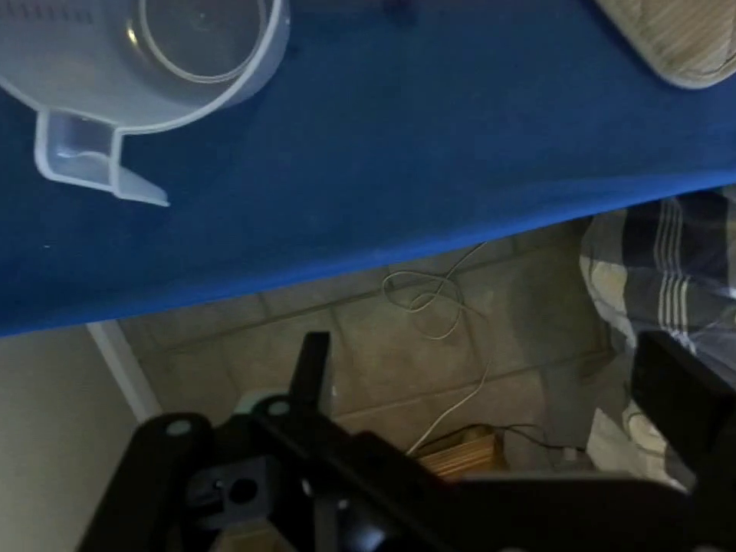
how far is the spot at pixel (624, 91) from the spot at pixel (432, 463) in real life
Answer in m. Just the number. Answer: 1.38
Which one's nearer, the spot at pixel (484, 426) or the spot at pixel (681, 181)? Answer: spot at pixel (681, 181)
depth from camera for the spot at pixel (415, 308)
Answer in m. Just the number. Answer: 1.49
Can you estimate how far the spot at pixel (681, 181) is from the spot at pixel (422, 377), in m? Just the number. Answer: 1.24
